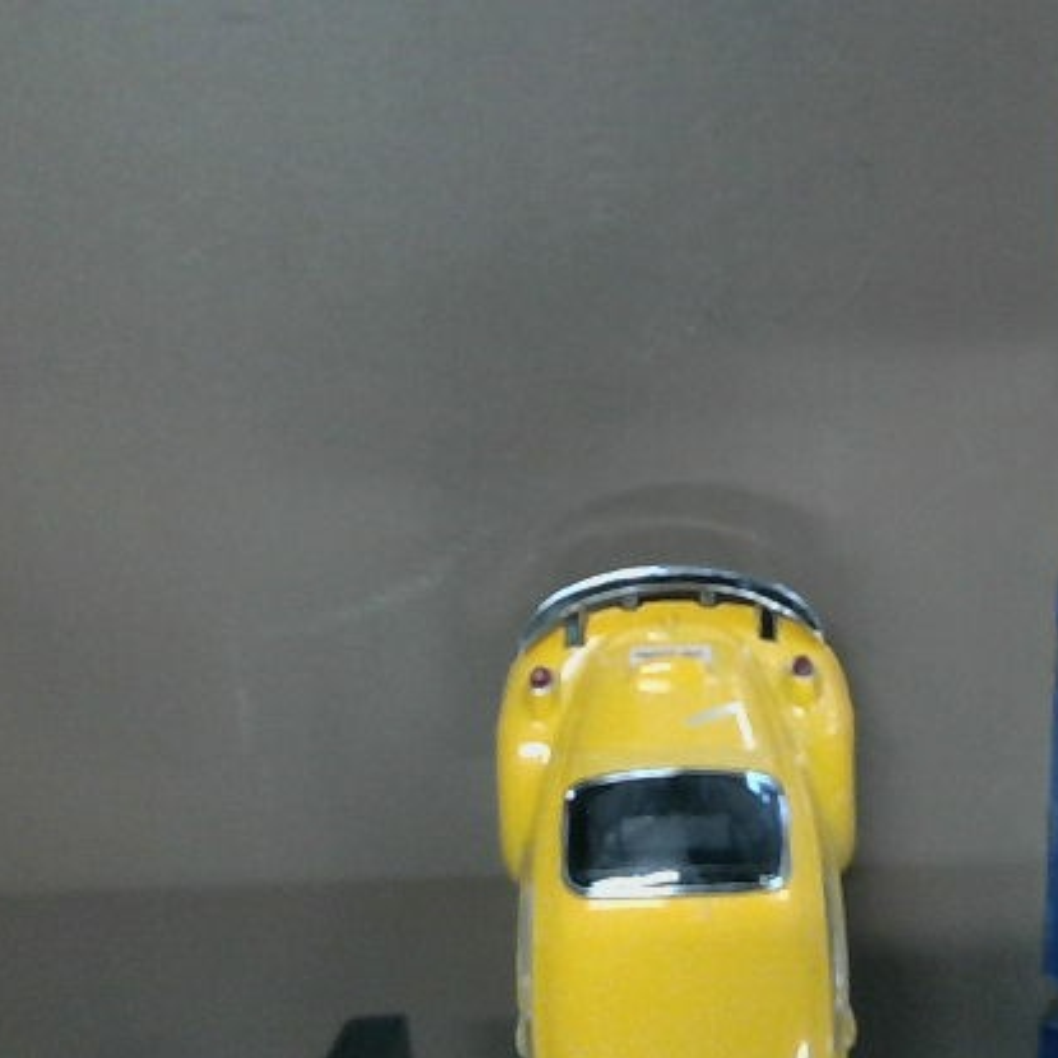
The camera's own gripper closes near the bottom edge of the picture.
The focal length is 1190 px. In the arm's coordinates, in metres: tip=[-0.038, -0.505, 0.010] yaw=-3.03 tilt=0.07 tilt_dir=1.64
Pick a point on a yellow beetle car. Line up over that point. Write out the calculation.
Yellow beetle car: at (679, 822)
Spot straight below the gripper: (762, 1038)
Error right in the picture ≈ -0.010 m
Error up in the picture ≈ 0.036 m
Picture right, in the arm's axes = (cos(yaw), sin(yaw)) = (cos(-3.03), sin(-3.03)) = (-0.994, -0.111)
Picture up, in the arm's axes = (-sin(yaw), cos(yaw)) = (0.111, -0.994)
Move = error right × picture right + error up × picture up = -0.010 × (-0.994, -0.111) + 0.036 × (0.111, -0.994) = (0.014, -0.035) m
Goal = tip + move = (-0.038, -0.505) + (0.014, -0.035) = (-0.024, -0.540) m
Length of the move = √(0.014² + (-0.035)²) = 0.038 m
Lined up before moving (within 0.02 m)? 0.038 ≥ 0.02, so no
